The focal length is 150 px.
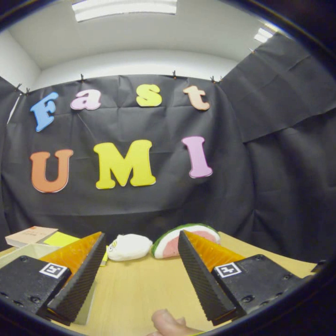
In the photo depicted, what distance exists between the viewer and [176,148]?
0.929 metres

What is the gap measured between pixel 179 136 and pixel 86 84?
0.881 meters

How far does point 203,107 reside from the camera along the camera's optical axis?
1043 millimetres

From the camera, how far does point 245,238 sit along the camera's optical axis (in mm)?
919

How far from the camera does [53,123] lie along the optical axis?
0.763 meters

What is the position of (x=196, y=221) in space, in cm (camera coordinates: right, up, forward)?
(18.6, -37.6, 87.4)

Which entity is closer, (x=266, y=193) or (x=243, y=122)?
(x=266, y=193)

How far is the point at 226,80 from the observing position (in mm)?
1060

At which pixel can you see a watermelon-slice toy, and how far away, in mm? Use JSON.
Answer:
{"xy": [172, 242], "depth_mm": 517}

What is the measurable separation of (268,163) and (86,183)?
45.83 inches

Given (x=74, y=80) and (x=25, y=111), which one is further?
(x=74, y=80)

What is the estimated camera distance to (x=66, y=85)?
0.839 m

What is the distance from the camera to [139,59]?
3.496ft

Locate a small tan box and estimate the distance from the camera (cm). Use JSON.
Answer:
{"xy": [31, 235], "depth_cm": 36.2}

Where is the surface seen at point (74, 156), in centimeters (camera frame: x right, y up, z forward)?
(-54.4, 8.3, 76.5)

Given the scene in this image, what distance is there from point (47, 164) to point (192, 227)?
2.964ft

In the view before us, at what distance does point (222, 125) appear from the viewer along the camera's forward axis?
1.036 metres

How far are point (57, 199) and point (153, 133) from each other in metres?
0.748
